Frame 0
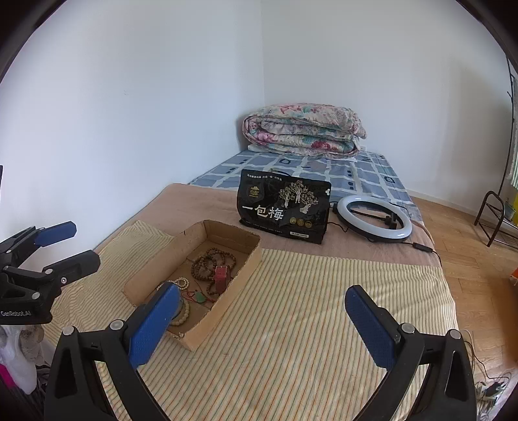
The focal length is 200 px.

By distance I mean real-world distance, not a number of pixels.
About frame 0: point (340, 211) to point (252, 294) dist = 35.3 cm
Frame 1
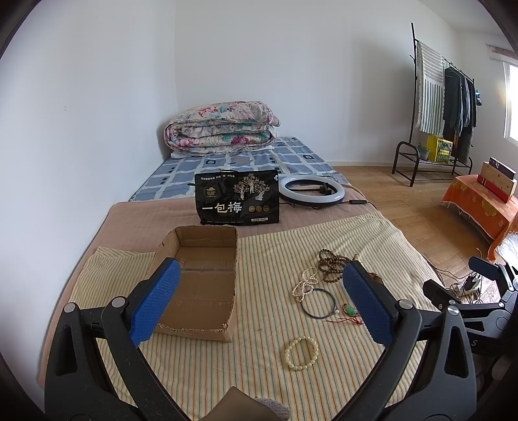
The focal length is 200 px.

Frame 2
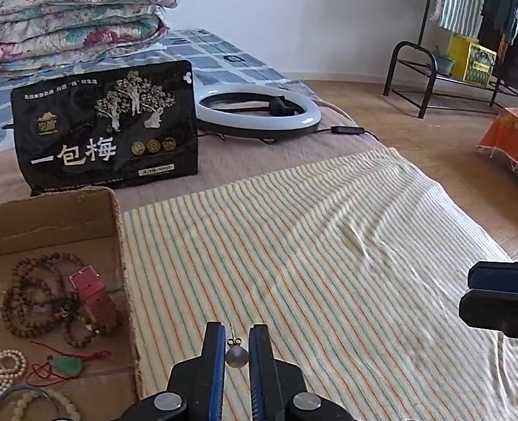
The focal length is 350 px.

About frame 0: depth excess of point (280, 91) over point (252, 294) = 110.4 cm
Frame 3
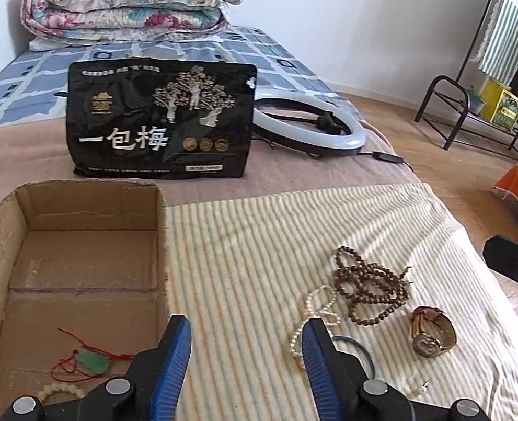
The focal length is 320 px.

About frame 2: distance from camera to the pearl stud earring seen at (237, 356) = 11.8 cm
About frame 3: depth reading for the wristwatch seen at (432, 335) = 31.1 cm
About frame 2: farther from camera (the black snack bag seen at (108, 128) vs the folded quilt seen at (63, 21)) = The folded quilt
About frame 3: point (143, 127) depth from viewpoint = 37.5 cm
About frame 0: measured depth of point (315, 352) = 24.7 cm
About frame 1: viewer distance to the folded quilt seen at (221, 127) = 119.1 cm
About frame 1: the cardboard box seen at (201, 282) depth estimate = 38.7 cm
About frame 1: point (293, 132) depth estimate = 175.2 cm
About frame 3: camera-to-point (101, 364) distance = 21.3 cm
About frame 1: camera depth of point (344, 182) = 85.9 cm
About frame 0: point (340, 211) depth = 54.9 cm
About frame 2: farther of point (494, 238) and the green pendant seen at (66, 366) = Point (494, 238)
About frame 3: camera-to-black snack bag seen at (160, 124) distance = 38.0 cm
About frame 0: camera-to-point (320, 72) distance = 126.6 cm
